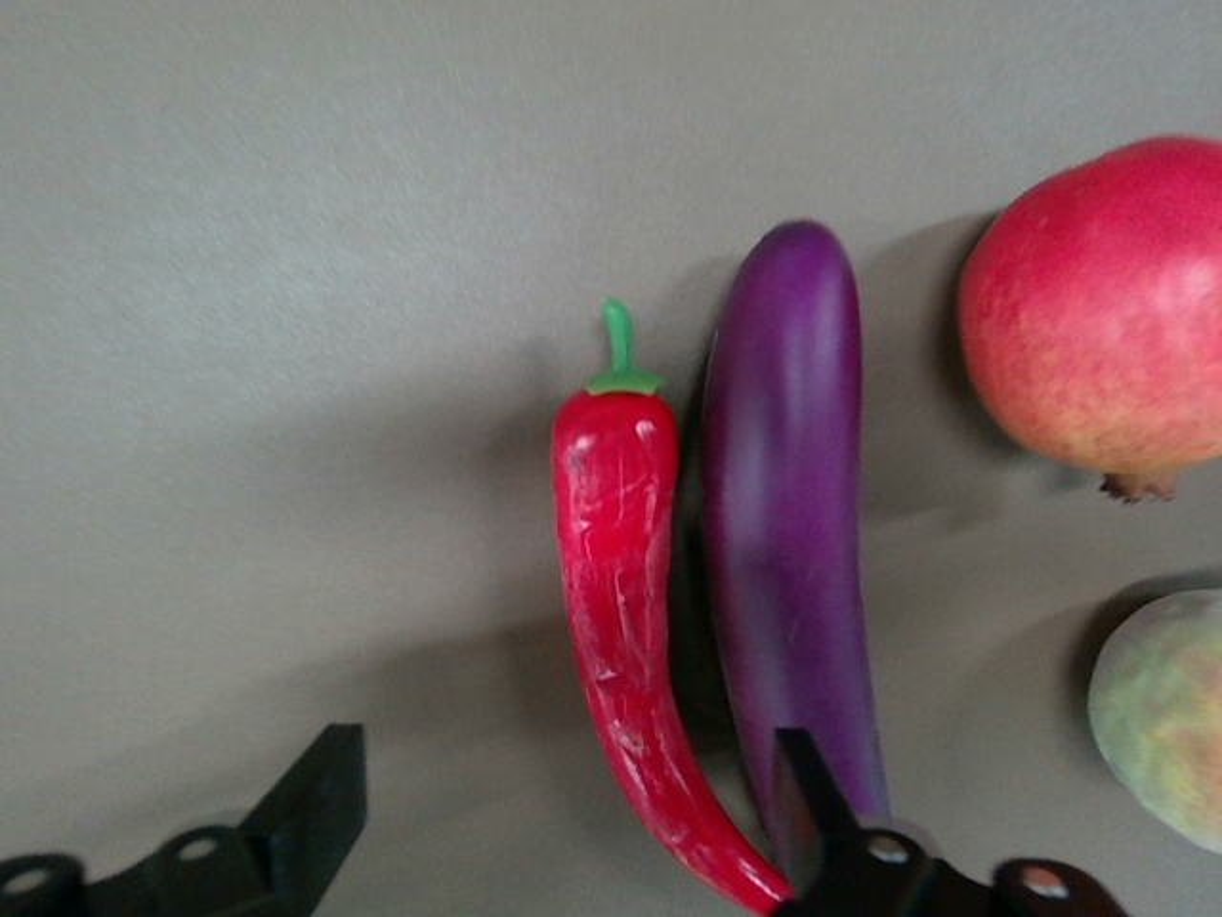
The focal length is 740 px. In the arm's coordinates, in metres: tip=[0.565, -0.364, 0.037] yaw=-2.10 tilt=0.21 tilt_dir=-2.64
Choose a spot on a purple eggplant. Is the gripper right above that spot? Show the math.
Purple eggplant: pixel (783, 383)
Going straight down, the gripper lands at: (551, 656)
Offset right in the image ~ 0.053 m
Offset up in the image ~ 0.078 m
Image right, in the arm's axes = (cos(yaw), sin(yaw)) = (cos(-2.10), sin(-2.10)) = (-0.505, -0.863)
Image up, in the arm's axes = (-sin(yaw), cos(yaw)) = (0.863, -0.505)
Move = offset right * image right + offset up * image up = 0.053 * (-0.505, -0.863) + 0.078 * (0.863, -0.505) = (0.041, -0.085) m
New position = tip + move = (0.565, -0.364) + (0.041, -0.085) = (0.606, -0.449) m
Distance to move = sqrt(0.041**2 + (-0.085)**2) = 0.094 m
Lined up (within 0.02 m)? 0.094 >= 0.02, so no
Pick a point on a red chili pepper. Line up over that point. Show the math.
Red chili pepper: pixel (613, 430)
Going straight down, the gripper lands at: (551, 656)
Offset right in the image ~ 0.015 m
Offset up in the image ~ 0.068 m
Image right, in the arm's axes = (cos(yaw), sin(yaw)) = (cos(-2.10), sin(-2.10)) = (-0.505, -0.863)
Image up, in the arm's axes = (-sin(yaw), cos(yaw)) = (0.863, -0.505)
Move = offset right * image right + offset up * image up = 0.015 * (-0.505, -0.863) + 0.068 * (0.863, -0.505) = (0.051, -0.047) m
New position = tip + move = (0.565, -0.364) + (0.051, -0.047) = (0.616, -0.411) m
Distance to move = sqrt(0.051**2 + (-0.047)**2) = 0.069 m
Lined up already (within 0.02 m)? 0.069 >= 0.02, so no
